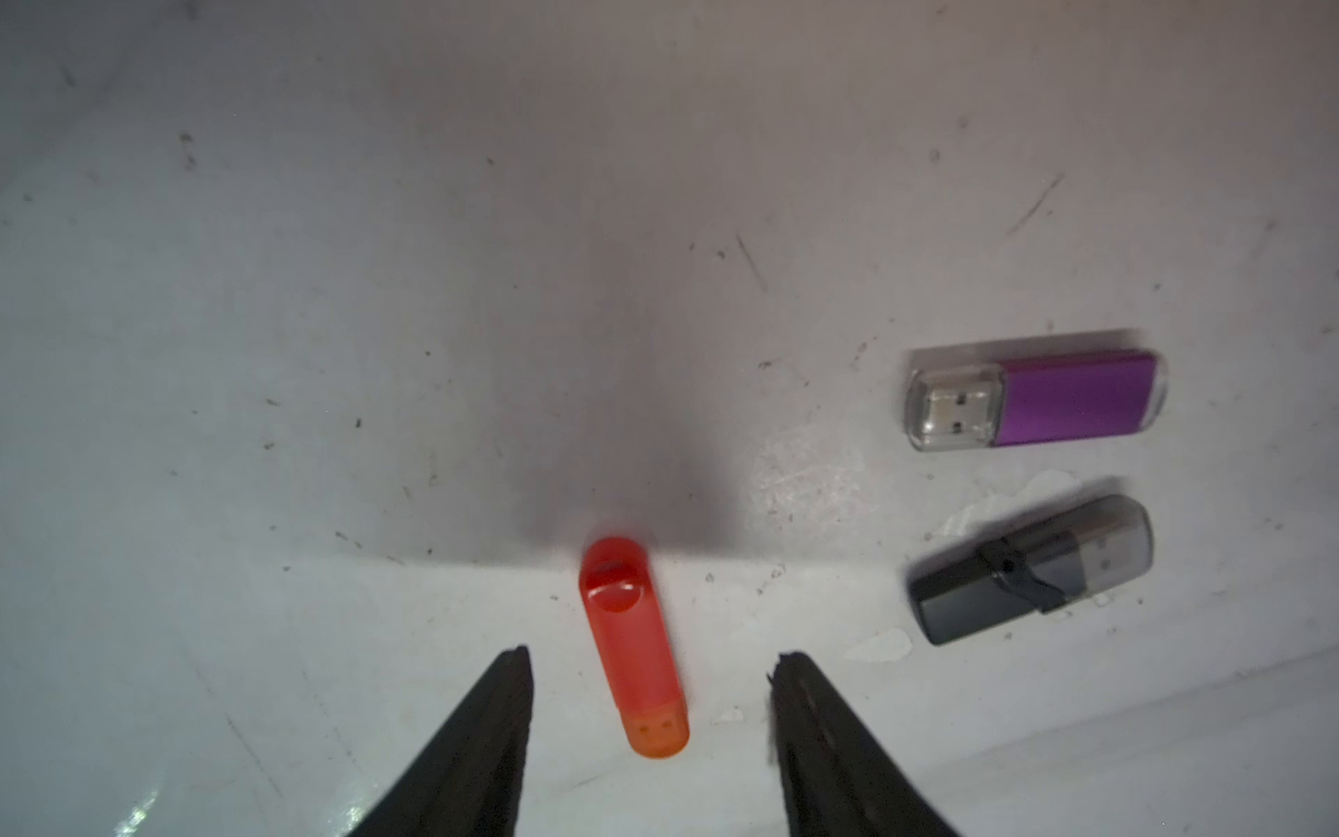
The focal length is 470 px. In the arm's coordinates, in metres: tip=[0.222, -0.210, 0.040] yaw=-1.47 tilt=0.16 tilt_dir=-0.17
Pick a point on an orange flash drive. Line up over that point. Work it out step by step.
Orange flash drive: pixel (630, 646)
Spot straight below the gripper: (658, 612)
Error right in the picture ≈ -0.007 m
Error up in the picture ≈ -0.009 m
Picture right, in the arm's axes = (cos(yaw), sin(yaw)) = (cos(-1.47), sin(-1.47)) = (0.101, -0.995)
Picture up, in the arm's axes = (-sin(yaw), cos(yaw)) = (0.995, 0.101)
Move = error right * picture right + error up * picture up = -0.007 * (0.101, -0.995) + (-0.009) * (0.995, 0.101) = (-0.010, 0.006) m
Goal = tip + move = (0.222, -0.210) + (-0.010, 0.006) = (0.212, -0.204) m
Length of the move = sqrt((-0.010)^2 + 0.006^2) = 0.012 m
Lined up before the move (within 0.02 m)? 0.012 < 0.02, so yes
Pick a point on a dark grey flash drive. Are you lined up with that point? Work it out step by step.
Dark grey flash drive: pixel (1029, 572)
Spot straight below the gripper: (658, 612)
Error right in the picture ≈ 0.086 m
Error up in the picture ≈ 0.010 m
Picture right, in the arm's axes = (cos(yaw), sin(yaw)) = (cos(-1.47), sin(-1.47)) = (0.101, -0.995)
Picture up, in the arm's axes = (-sin(yaw), cos(yaw)) = (0.995, 0.101)
Move = error right * picture right + error up * picture up = 0.086 * (0.101, -0.995) + 0.010 * (0.995, 0.101) = (0.019, -0.085) m
Goal = tip + move = (0.222, -0.210) + (0.019, -0.085) = (0.241, -0.295) m
Length of the move = sqrt(0.019^2 + (-0.085)^2) = 0.087 m
Lined up (within 0.02 m)? 0.087 >= 0.02, so no
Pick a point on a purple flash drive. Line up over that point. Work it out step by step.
Purple flash drive: pixel (1050, 398)
Spot straight below the gripper: (658, 612)
Error right in the picture ≈ 0.080 m
Error up in the picture ≈ 0.050 m
Picture right, in the arm's axes = (cos(yaw), sin(yaw)) = (cos(-1.47), sin(-1.47)) = (0.101, -0.995)
Picture up, in the arm's axes = (-sin(yaw), cos(yaw)) = (0.995, 0.101)
Move = error right * picture right + error up * picture up = 0.080 * (0.101, -0.995) + 0.050 * (0.995, 0.101) = (0.058, -0.075) m
Goal = tip + move = (0.222, -0.210) + (0.058, -0.075) = (0.280, -0.285) m
Length of the move = sqrt(0.058^2 + (-0.075)^2) = 0.095 m
Lined up before the move (within 0.02 m)? 0.095 >= 0.02, so no
